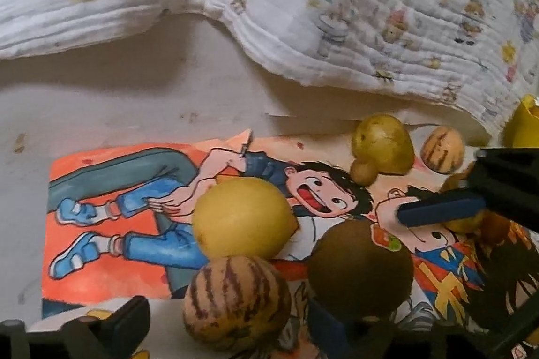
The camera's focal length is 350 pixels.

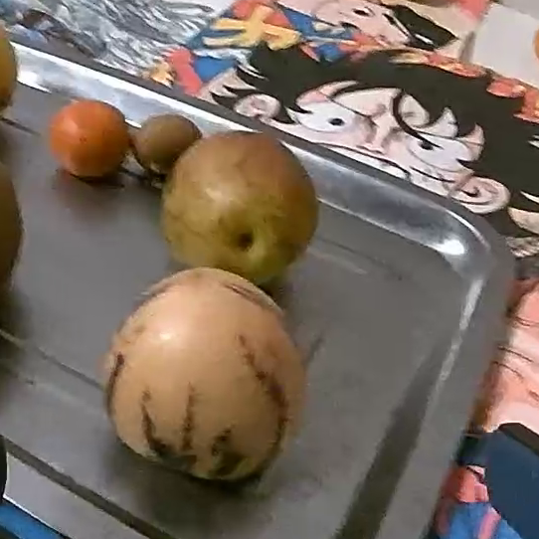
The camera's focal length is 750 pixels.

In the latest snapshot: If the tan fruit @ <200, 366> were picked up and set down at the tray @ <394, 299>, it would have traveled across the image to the right.
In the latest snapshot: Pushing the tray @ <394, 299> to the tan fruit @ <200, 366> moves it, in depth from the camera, closer
